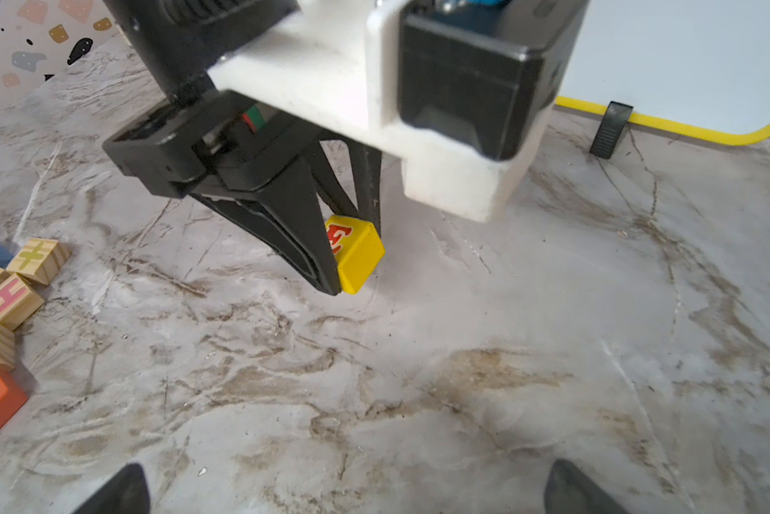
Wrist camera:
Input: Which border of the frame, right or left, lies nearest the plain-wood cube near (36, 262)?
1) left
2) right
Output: 1
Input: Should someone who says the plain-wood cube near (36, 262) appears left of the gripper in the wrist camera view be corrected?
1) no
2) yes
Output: 1
